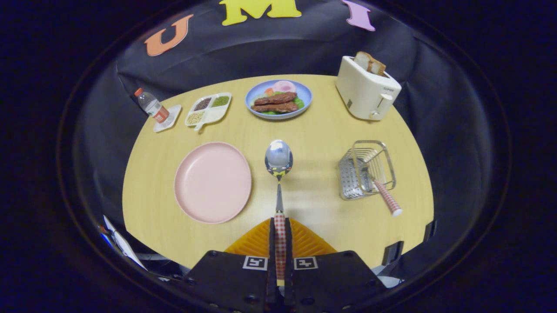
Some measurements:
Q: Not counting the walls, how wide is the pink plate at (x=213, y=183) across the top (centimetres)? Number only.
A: 20
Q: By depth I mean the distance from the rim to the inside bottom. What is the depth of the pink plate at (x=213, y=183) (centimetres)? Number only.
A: 2
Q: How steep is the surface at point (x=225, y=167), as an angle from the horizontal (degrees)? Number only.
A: 5
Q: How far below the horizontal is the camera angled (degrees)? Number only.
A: 65
